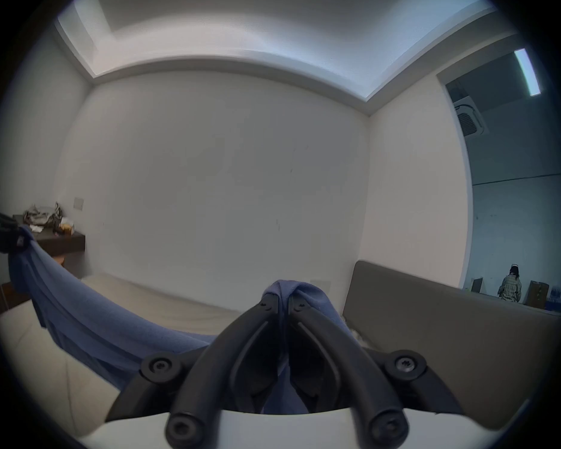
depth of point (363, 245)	125.2 centimetres.
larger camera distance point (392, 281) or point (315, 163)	Point (315, 163).
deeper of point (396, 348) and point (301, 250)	Point (301, 250).
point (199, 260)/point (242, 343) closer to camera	Point (242, 343).
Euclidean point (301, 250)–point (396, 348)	89.0 centimetres.
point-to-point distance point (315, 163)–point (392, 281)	96.4 centimetres.
